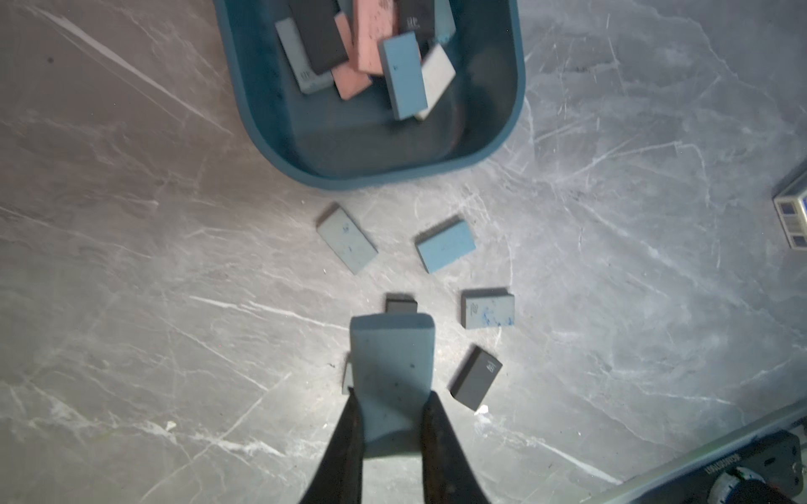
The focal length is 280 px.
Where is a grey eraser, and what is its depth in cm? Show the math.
Position in the image: (337, 229)
Edge pixels: (327, 217), (366, 263)
Size in the image = √((366 − 327)² + (263 − 217)²) = 60 px
Real size ≈ 4.4 cm
Depth = focal length × real size / size in the image = 280 × 4.4 / 60 = 20.5 cm
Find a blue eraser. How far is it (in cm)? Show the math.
Position in the image: (441, 249)
Edge pixels: (421, 259), (471, 234)
Size in the image = √((471 − 421)² + (259 − 234)²) = 56 px
Real size ≈ 4.5 cm
Depth = focal length × real size / size in the image = 280 × 4.5 / 56 = 22.5 cm
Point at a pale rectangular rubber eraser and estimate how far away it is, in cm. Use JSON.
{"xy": [438, 70], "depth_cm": 21.0}
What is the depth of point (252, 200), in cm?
20.9
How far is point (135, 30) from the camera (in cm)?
19.1
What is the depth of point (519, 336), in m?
0.254
